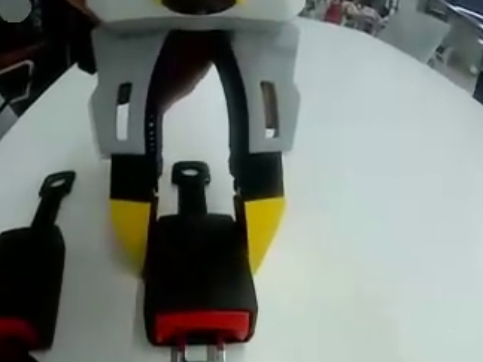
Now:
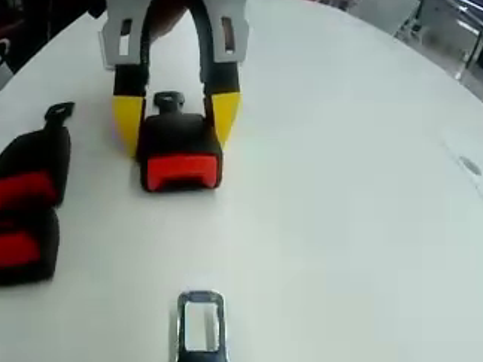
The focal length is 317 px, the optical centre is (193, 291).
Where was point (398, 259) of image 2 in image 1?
out of view
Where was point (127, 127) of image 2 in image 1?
[131, 240]
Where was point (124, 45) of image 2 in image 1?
[122, 122]
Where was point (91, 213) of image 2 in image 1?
out of view
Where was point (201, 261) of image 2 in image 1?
out of view
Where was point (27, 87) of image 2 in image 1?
[28, 141]
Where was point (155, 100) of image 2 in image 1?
[174, 176]
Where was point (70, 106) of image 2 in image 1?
[70, 178]
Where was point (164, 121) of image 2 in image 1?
[182, 227]
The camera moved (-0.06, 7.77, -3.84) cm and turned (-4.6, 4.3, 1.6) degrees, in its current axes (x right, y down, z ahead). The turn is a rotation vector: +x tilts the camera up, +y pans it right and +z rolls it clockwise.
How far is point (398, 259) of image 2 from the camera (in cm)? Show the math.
Same point in image 1: out of view, so can't triangulate
Depth by eye ≈ 19.6 cm
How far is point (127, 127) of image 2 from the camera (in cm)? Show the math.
Same point in image 1: (131, 240)
Lens distortion: too large to triangulate
Depth by eye ≈ 19.6 cm
